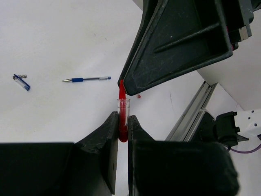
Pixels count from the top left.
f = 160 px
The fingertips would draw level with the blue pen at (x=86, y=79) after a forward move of 25 cm.
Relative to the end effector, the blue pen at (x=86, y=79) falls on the left.
